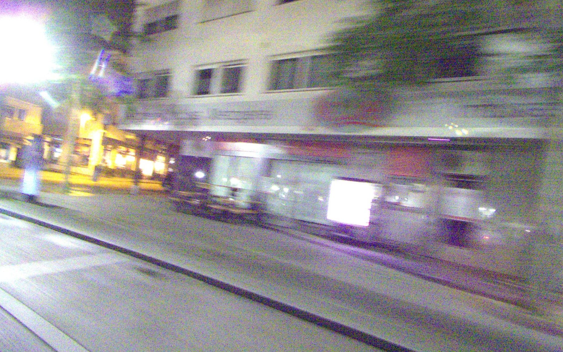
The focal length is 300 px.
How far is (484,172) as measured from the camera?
804 cm

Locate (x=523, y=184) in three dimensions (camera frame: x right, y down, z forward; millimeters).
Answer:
(6207, 206, 7797)

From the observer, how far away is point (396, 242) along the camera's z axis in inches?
361

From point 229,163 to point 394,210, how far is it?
696cm

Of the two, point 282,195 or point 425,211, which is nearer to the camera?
point 425,211

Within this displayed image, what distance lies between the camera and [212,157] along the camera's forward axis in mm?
13354

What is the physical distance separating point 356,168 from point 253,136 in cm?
385

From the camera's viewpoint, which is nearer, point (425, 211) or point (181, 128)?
point (425, 211)

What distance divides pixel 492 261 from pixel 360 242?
3.37 m

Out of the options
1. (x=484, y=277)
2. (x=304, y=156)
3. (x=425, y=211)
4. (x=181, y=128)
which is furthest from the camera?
(x=181, y=128)

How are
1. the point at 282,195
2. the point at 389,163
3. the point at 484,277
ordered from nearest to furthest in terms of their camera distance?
1. the point at 484,277
2. the point at 389,163
3. the point at 282,195

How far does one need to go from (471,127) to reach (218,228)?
7120 millimetres

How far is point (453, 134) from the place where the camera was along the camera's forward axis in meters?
7.85

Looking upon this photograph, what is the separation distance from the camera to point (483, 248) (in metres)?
8.04

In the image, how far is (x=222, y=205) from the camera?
37.9ft

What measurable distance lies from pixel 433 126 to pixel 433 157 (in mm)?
1172

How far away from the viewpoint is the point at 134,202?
12.4 metres

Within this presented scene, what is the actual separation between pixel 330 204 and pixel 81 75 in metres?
10.3

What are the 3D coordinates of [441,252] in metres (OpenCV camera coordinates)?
(4.49, 2.08, 8.50)

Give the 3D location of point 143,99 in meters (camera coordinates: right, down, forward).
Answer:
(-6.81, -3.64, 15.06)

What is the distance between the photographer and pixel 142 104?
48.5ft

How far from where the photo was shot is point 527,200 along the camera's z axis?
303 inches

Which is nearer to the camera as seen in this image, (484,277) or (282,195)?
(484,277)
